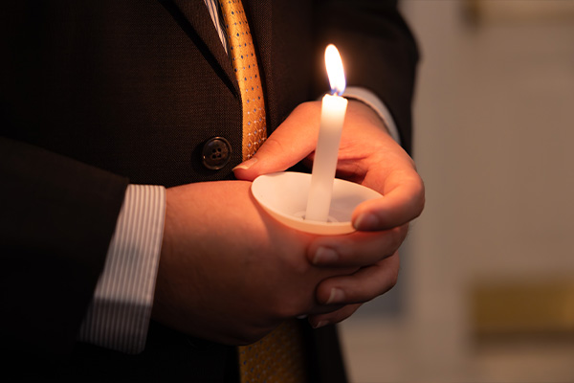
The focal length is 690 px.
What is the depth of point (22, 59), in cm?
44.0
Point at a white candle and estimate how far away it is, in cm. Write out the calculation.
Position in the image: (328, 141)
Endpoints: (317, 219), (338, 51)
Span in the image = sqrt((338 - 317)^2 + (219 - 51)^2) = 169 px
Actual span ≈ 9.7 cm
Distance from the camera = focal length * actual span / span in the image = 690 * 9.7 / 169 = 39.6 cm
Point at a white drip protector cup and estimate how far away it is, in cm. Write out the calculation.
Position in the image: (296, 197)
Endpoints: (252, 191), (380, 197)
Span in the image = sqrt((380 - 252)^2 + (197 - 191)^2) = 128 px
Actual span ≈ 8.2 cm
Distance from the camera = focal length * actual span / span in the image = 690 * 8.2 / 128 = 44.2 cm
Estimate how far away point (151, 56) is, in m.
0.457
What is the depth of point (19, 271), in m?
0.392
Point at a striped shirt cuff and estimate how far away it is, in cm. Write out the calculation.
Position in the image: (128, 275)
Endpoints: (109, 348), (149, 185)
Span in the image = sqrt((149 - 109)^2 + (348 - 185)^2) = 168 px
Actual span ≈ 10.0 cm
Distance from the camera = focal length * actual span / span in the image = 690 * 10.0 / 168 = 41.1 cm
